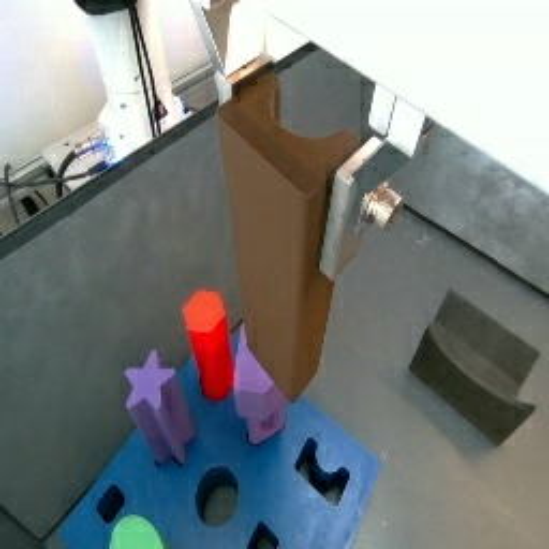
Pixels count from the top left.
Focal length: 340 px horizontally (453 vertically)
> Is the point at (438,245) at less than 45 centimetres from the camera?
Nope.
> How far is the point at (31,279) located from the point at (76,172)? Roughly is fine. Answer in a sentence.
A string stretched from the point at (31,279) to the point at (76,172) would measure 35 centimetres.
> How far back from the lens is the point at (76,172)? Roughly is fine. Answer in a sentence.
The point at (76,172) is at a depth of 64 centimetres.
> Which of the point at (266,194) and the point at (146,483) is at the greater distance from the camera? Answer in a sentence.
Depth comparison of the point at (266,194) and the point at (146,483): the farther is the point at (146,483).
> How far apart, point to point, are the point at (438,245) and the point at (146,483)? Roughly is fine. Answer in a sentence.
The estimated distance from the point at (146,483) to the point at (438,245) is 52 centimetres.
> I'm checking: the point at (460,168) further than 100 centimetres from the camera?
Nope.
> Can you estimate how far the point at (266,194) is from the point at (303,104)? Roughly is fine. Reply in plain English.
Straight-line distance, the point at (303,104) to the point at (266,194): 48 centimetres.
